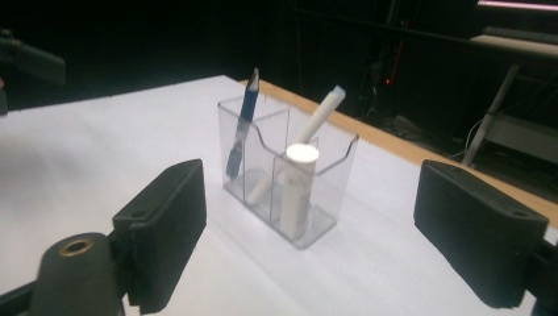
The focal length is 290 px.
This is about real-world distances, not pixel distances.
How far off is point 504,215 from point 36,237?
1.091 ft

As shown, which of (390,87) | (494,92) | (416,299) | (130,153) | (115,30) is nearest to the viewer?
(416,299)

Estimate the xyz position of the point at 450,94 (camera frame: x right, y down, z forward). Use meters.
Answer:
(0.959, -0.355, 1.590)

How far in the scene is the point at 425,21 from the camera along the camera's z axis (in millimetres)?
1700

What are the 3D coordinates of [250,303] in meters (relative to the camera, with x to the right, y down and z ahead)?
(-0.022, 0.111, 0.216)

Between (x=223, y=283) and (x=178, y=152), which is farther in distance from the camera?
(x=178, y=152)

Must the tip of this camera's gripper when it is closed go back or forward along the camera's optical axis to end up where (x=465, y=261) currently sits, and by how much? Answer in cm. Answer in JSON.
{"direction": "back", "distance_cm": 3.7}

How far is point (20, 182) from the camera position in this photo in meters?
0.313

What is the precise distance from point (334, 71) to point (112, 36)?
1151 mm

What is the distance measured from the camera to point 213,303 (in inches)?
8.44

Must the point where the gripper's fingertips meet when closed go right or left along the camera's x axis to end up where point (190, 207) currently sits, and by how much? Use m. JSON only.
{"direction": "left", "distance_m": 0.034}

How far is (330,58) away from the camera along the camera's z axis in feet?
5.124

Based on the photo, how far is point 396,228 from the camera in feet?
0.968

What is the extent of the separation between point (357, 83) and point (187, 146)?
1431mm

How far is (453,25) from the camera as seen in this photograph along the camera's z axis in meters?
1.536

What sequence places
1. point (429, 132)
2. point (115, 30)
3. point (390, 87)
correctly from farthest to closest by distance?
point (390, 87) → point (429, 132) → point (115, 30)

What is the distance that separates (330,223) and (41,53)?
0.334 metres

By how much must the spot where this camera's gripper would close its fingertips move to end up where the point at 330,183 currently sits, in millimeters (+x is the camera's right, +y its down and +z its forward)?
(35, 15, 128)

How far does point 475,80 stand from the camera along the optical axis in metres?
1.464

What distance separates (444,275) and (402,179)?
14.3 centimetres

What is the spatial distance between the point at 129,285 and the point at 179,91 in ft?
1.862

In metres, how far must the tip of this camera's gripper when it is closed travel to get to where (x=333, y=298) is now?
0.157

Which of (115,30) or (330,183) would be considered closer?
(330,183)

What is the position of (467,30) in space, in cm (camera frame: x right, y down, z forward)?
(97.4, -65.4, 146.4)

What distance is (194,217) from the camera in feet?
0.282

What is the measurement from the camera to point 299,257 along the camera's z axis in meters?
0.256
